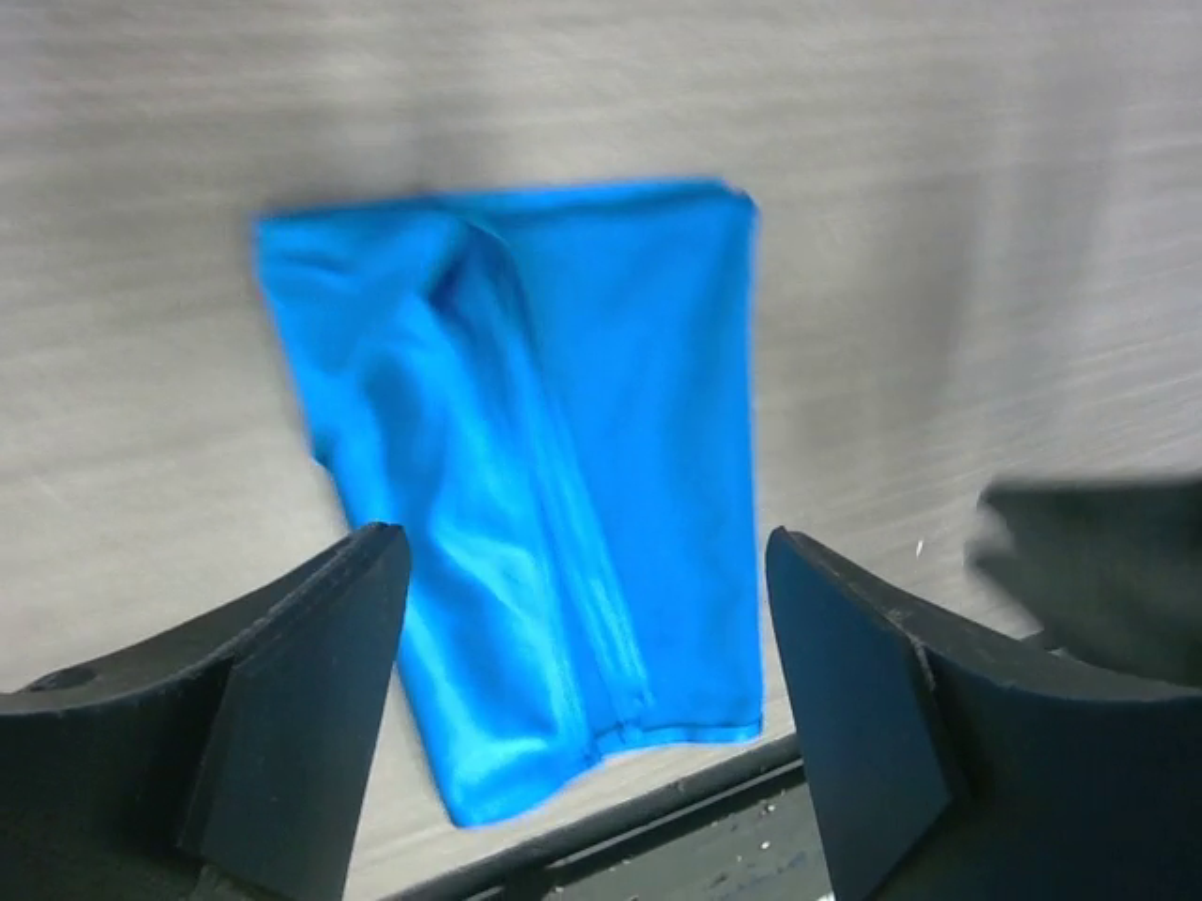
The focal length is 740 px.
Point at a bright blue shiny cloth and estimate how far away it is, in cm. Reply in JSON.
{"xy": [519, 365], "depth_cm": 25.9}
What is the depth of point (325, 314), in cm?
22.7
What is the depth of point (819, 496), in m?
0.35
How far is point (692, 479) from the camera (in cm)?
29.7
